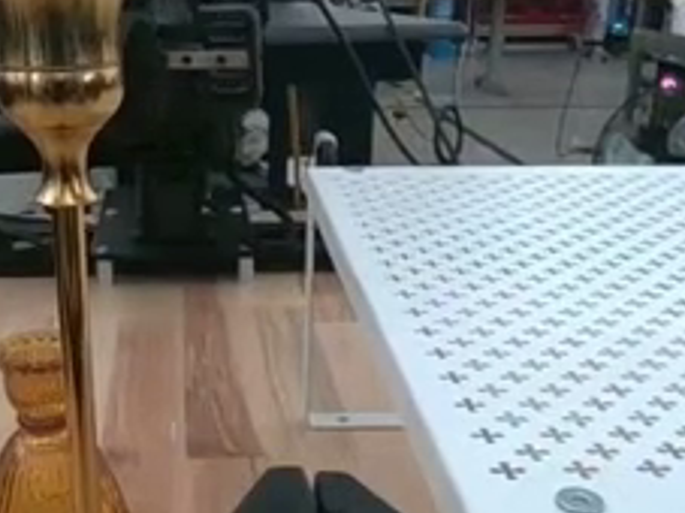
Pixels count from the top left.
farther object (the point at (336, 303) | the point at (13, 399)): The point at (336, 303).
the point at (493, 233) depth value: 390 mm.
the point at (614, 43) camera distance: 4900 mm.
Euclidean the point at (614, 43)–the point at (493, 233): 4765 mm.
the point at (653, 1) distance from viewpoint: 4595 mm.
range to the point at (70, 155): 184 mm.
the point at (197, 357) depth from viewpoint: 598 mm.
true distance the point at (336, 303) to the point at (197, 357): 132 mm.
